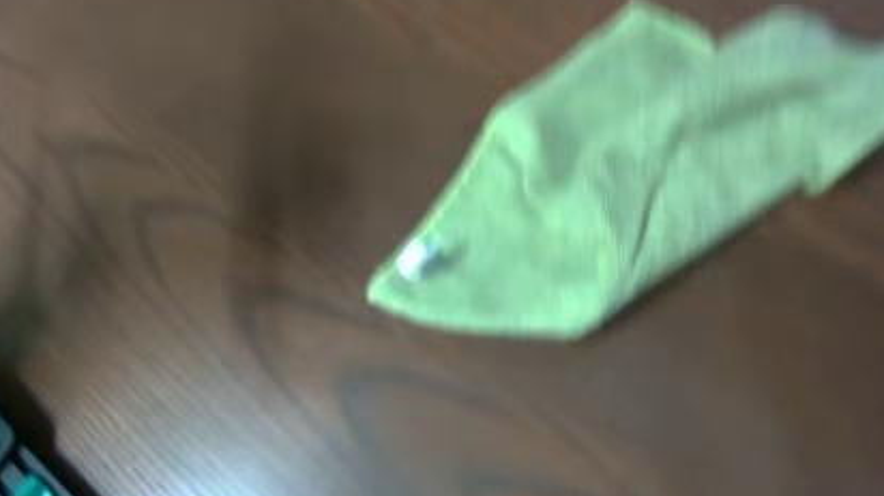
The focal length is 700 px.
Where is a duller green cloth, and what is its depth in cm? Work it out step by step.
Location: (670, 129)
Endpoints: (377, 306), (834, 33)
Span in pixels = √((834 - 377)² + (306 - 33)²) = 532 px
True span ≈ 31.6 cm
Distance from the camera = focal length × true span / span in pixels = 700 × 31.6 / 532 = 41.6 cm
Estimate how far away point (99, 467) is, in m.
0.459
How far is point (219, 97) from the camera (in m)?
0.525
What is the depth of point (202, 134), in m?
0.519
